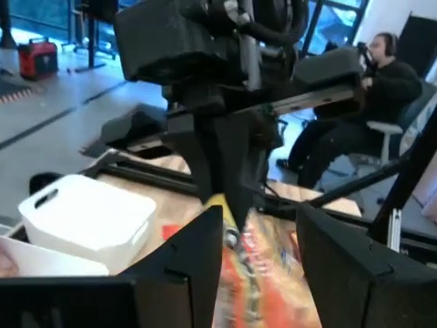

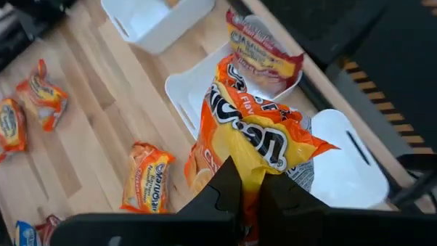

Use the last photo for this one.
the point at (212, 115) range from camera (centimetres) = 12.0
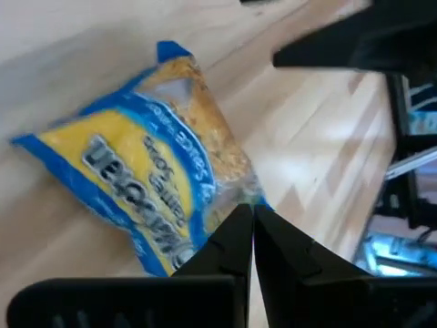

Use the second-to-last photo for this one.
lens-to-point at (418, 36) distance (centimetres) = 108.0
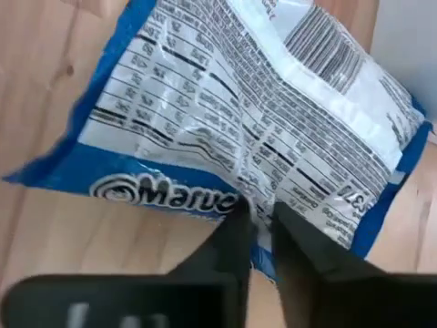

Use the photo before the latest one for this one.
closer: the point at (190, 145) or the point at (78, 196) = point at (78, 196)
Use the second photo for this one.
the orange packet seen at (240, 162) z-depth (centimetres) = 9.1
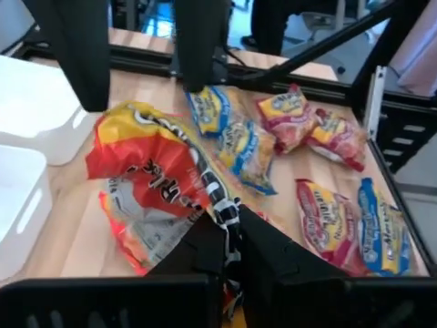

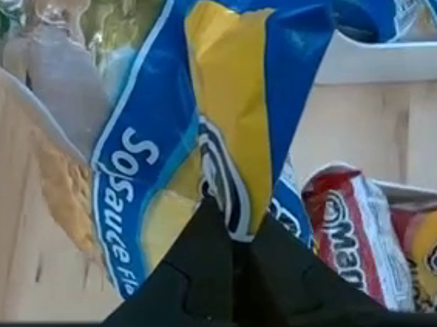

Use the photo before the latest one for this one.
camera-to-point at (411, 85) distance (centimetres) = 252.6
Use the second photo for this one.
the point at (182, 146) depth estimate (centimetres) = 46.3
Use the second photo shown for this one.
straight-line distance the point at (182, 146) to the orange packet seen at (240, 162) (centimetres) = 38.1
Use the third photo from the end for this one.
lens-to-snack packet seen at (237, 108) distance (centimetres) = 10.4
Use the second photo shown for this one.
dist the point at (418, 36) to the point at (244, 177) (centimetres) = 141.8
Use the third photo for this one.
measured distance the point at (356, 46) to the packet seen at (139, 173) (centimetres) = 12.4
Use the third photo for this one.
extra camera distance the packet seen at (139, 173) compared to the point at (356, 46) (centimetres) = 2.7
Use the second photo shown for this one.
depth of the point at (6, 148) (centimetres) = 54.3
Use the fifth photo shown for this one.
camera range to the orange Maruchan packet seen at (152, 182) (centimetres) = 10.4
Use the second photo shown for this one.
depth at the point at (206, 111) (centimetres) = 12.7
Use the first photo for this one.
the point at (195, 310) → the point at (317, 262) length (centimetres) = 3.9
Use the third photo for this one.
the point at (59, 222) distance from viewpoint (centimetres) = 16.6
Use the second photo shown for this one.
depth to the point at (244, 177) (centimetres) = 8.8
